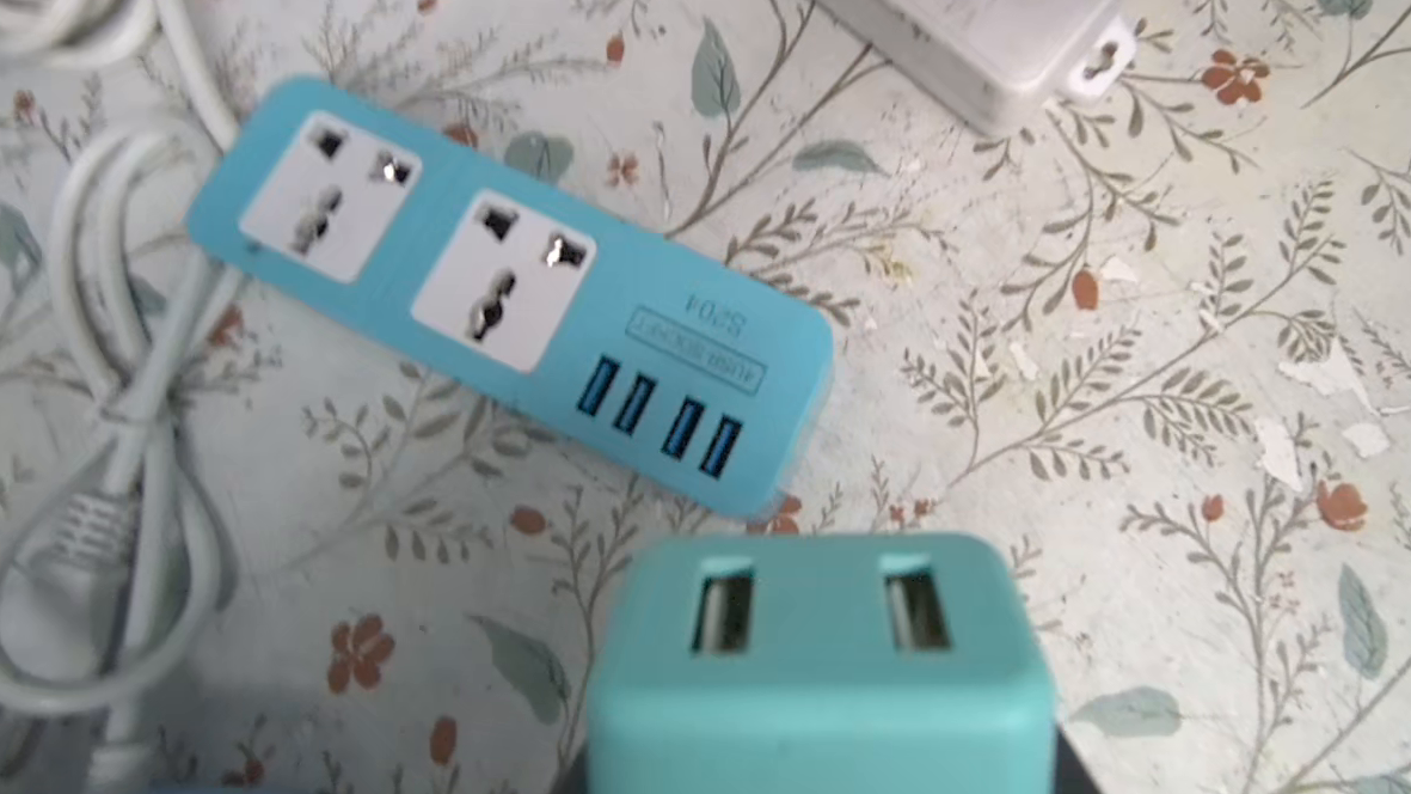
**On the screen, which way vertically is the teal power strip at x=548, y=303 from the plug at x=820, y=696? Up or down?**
up

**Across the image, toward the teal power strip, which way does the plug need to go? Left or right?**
left

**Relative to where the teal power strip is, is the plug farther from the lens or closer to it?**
closer

